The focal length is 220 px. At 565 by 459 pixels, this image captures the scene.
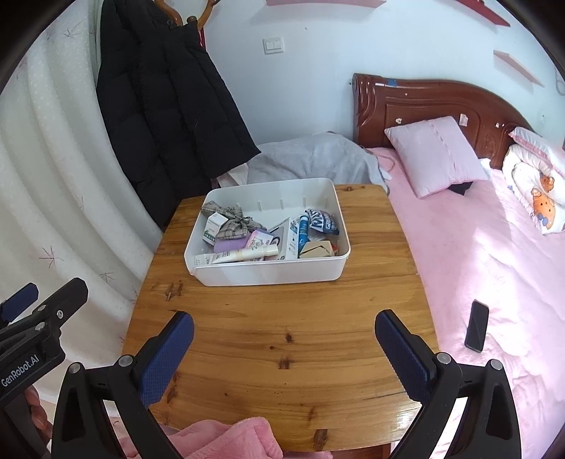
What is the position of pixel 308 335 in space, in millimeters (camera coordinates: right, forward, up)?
(39, 365, -157)

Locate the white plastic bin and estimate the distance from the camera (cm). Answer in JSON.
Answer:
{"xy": [268, 274], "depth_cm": 40.2}

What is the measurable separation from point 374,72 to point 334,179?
0.608m

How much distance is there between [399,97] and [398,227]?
0.719 meters

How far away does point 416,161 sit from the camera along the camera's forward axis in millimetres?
730

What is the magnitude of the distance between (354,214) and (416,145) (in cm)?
55.0

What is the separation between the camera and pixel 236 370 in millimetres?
339

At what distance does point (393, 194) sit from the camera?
2.408 feet

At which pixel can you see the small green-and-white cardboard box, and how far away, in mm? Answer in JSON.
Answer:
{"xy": [213, 230], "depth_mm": 456}

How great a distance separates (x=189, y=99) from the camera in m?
0.475

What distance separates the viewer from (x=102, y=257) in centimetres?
38.6

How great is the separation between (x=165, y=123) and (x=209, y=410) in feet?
2.370

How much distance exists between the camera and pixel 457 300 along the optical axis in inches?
17.08

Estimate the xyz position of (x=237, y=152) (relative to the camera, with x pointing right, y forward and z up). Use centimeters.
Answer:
(-16.1, 64.3, 30.8)

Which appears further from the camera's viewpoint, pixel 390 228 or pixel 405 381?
pixel 390 228

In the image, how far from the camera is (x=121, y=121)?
386mm

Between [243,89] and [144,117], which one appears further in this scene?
[243,89]

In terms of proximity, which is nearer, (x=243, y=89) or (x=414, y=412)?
(x=414, y=412)

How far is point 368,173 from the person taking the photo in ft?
2.379
